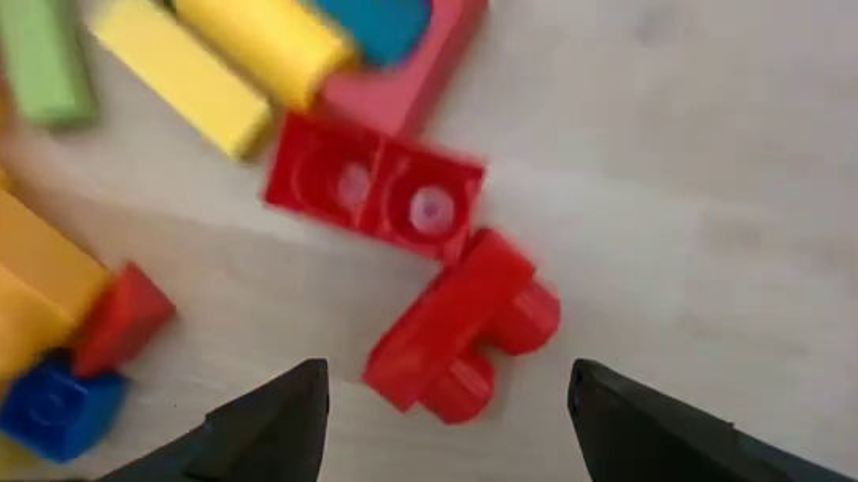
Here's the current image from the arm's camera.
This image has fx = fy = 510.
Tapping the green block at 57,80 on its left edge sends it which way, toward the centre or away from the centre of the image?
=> toward the centre
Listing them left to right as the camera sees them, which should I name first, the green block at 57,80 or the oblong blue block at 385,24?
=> the green block
